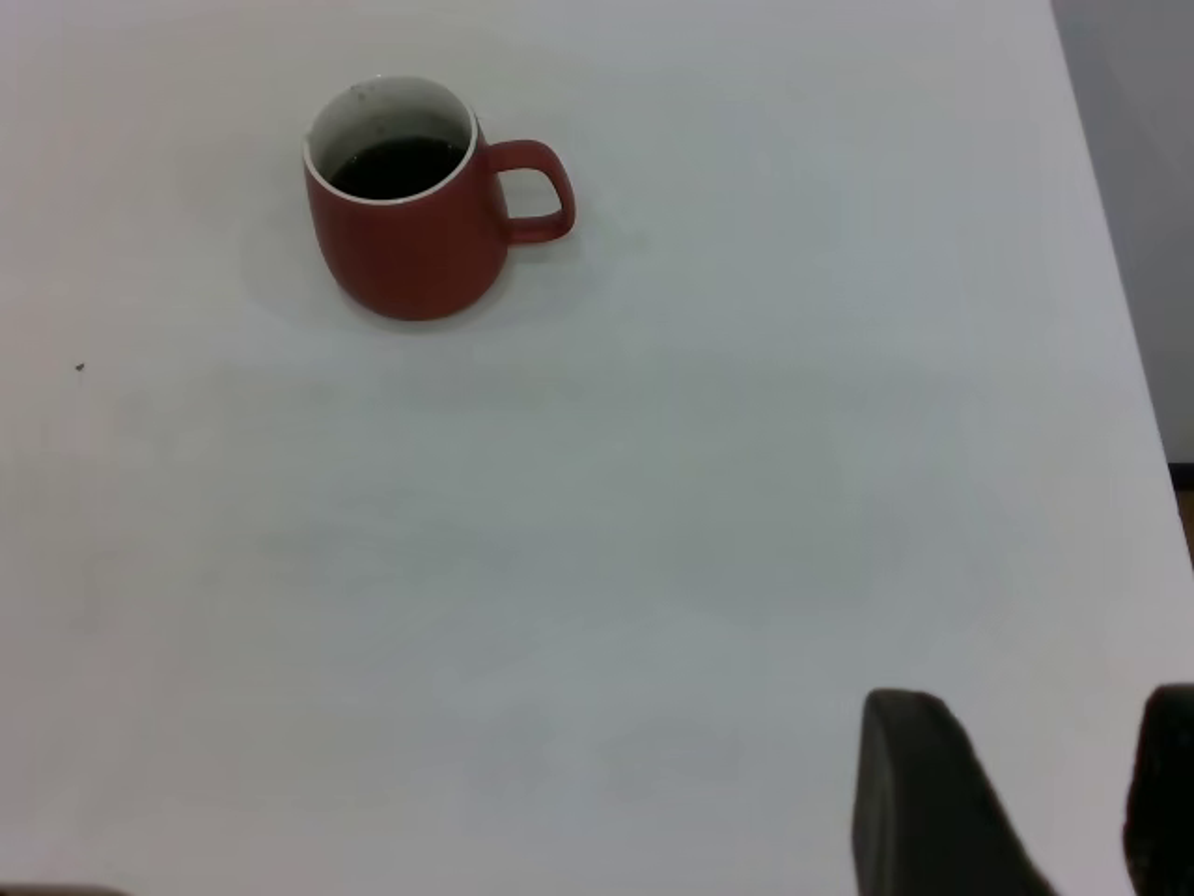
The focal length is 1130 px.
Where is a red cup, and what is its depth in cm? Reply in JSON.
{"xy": [411, 213], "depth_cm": 51.5}
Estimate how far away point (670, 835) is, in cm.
44.7
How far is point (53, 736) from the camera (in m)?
0.472
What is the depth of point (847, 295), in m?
0.570
